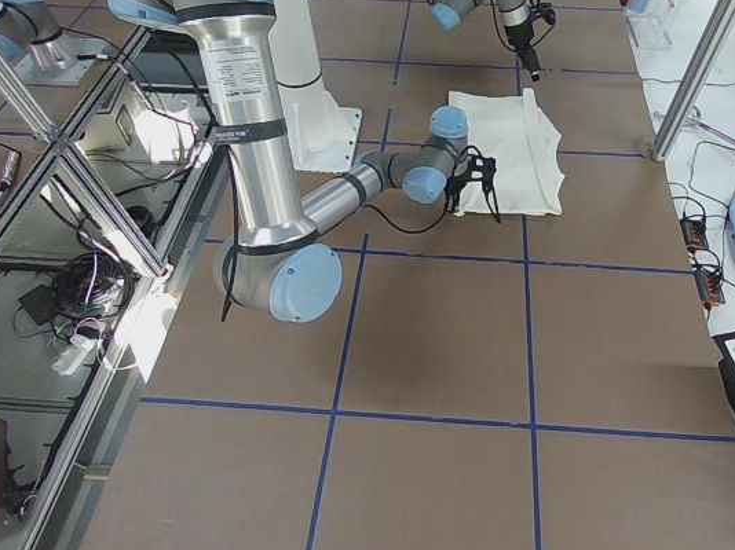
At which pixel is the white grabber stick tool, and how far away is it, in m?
(694, 116), 1.666 m
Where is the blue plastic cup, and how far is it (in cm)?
(637, 2), 197.0 cm
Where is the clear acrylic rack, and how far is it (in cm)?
(653, 28), 197.5 cm
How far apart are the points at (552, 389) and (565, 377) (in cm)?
4.0
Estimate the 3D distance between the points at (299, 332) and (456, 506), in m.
0.488
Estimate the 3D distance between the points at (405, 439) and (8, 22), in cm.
164.9
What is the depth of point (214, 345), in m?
1.102
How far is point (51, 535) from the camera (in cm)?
163.0
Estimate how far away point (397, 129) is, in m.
1.510
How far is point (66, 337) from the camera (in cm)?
186.7
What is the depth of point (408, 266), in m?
1.224
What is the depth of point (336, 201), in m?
0.949
